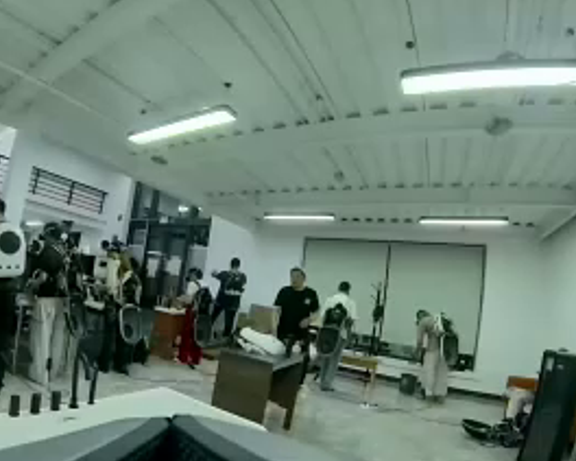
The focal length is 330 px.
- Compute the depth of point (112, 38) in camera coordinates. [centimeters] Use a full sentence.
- Point (112, 38) has a depth from the camera of 169.1 centimeters.
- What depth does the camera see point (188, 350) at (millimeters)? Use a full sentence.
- The estimated depth of point (188, 350) from the camera is 4638 millimeters.
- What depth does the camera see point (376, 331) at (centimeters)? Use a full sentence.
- Point (376, 331) lies at roughly 577.4 centimeters from the camera.
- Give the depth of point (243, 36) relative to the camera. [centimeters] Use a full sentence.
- The camera sees point (243, 36) at a depth of 203.9 centimeters.
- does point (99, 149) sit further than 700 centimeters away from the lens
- No.
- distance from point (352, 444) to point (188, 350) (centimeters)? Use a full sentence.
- The 3D distance between point (352, 444) and point (188, 350) comes to 284.9 centimeters.
